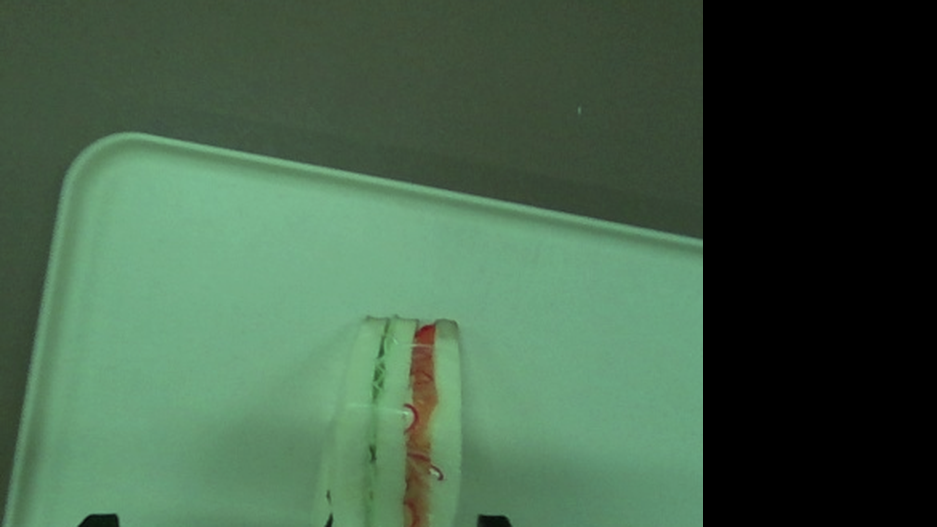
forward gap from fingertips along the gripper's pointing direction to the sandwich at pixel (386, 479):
82 mm
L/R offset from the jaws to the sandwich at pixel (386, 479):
right: 27 mm
